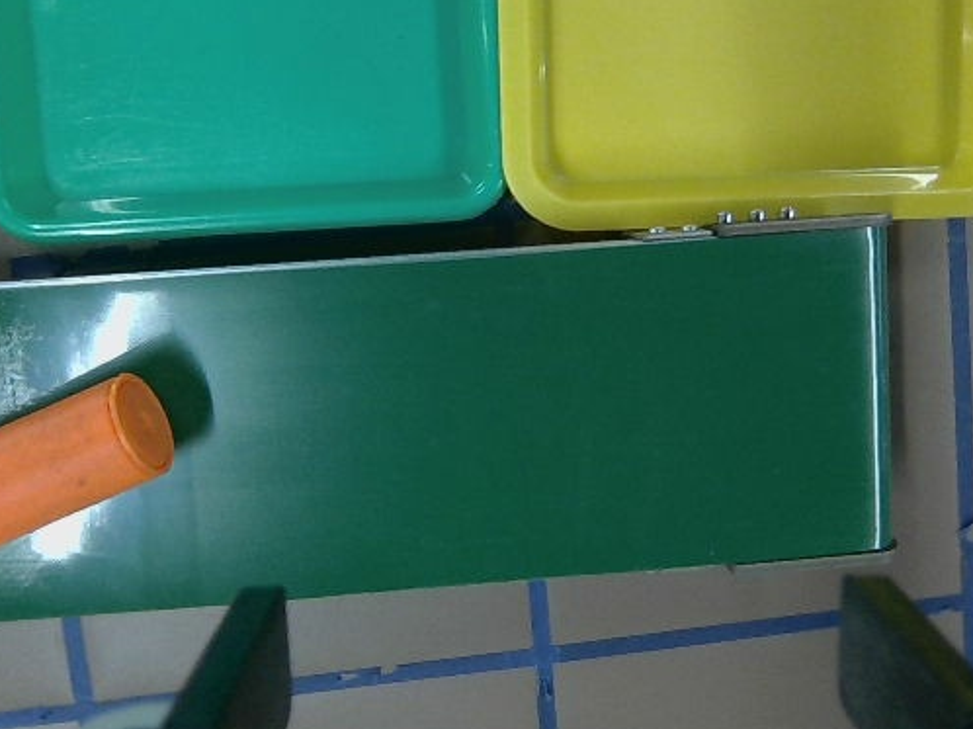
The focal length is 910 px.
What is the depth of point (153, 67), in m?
0.447
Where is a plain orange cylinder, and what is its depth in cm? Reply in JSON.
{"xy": [102, 440], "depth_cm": 37.3}
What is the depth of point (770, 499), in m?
0.412
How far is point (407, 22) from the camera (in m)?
0.451
